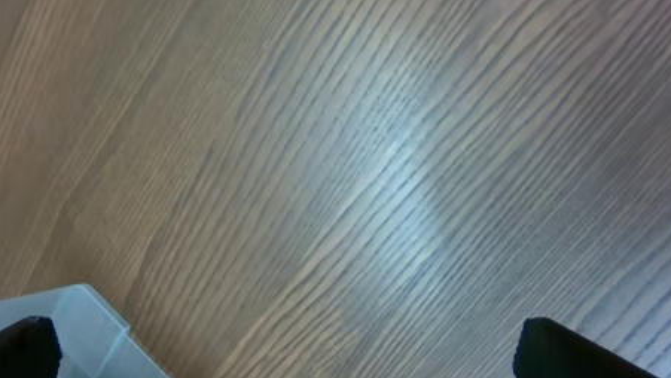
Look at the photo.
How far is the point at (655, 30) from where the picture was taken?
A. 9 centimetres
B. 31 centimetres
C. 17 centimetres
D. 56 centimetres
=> B
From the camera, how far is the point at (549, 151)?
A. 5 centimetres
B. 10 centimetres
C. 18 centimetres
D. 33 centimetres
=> D
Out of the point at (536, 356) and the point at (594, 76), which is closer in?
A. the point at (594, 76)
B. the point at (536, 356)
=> B
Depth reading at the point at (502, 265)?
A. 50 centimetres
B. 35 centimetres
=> B
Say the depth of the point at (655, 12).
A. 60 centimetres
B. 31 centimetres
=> B
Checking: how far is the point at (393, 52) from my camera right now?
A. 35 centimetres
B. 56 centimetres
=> A
